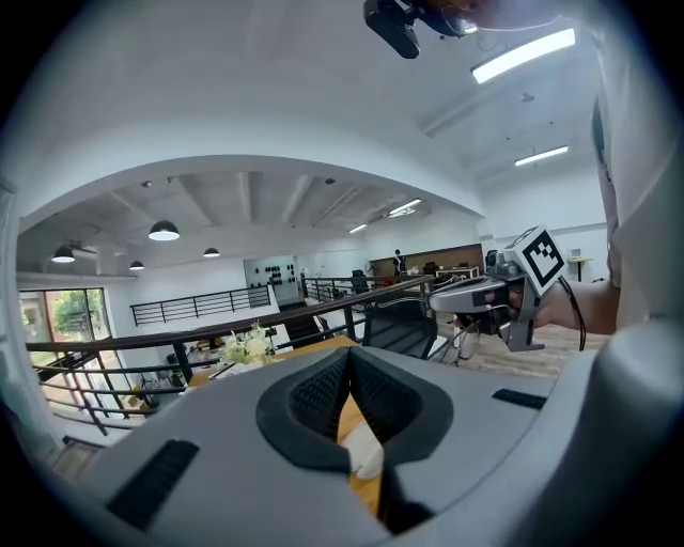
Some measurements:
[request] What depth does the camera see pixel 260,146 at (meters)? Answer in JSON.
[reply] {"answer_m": 0.986}
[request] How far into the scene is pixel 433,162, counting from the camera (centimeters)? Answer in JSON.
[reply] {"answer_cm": 234.5}
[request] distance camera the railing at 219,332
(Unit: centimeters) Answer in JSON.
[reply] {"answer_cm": 88.2}
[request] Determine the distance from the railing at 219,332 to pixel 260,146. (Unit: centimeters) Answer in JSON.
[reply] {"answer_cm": 139.4}
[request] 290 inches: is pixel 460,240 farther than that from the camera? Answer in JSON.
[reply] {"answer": false}
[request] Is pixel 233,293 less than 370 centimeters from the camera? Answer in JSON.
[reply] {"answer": false}
